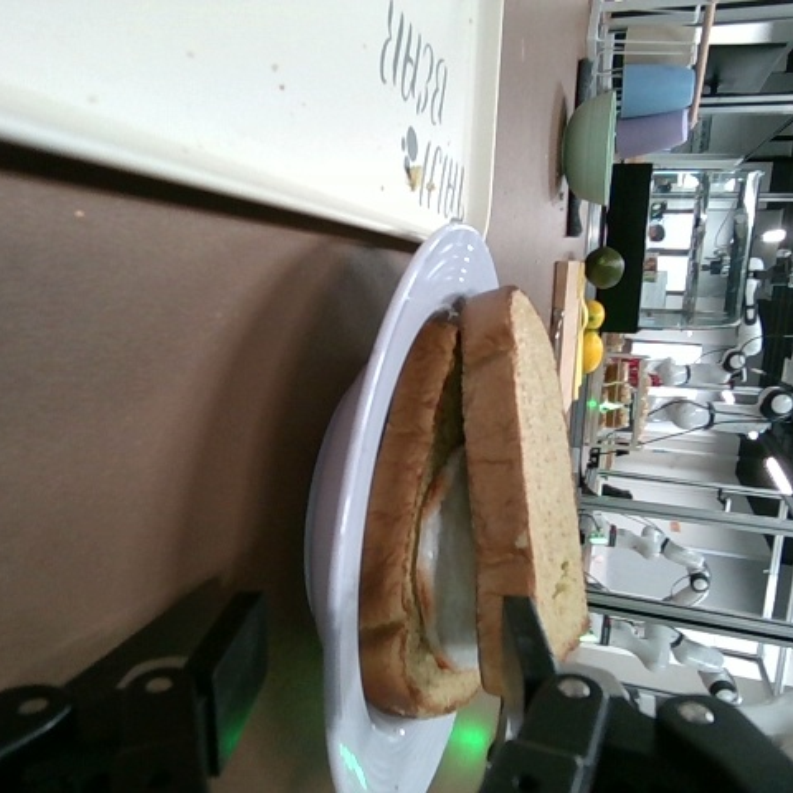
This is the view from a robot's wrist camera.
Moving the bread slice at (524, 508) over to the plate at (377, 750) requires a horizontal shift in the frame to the left.
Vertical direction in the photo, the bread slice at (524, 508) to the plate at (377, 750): down.
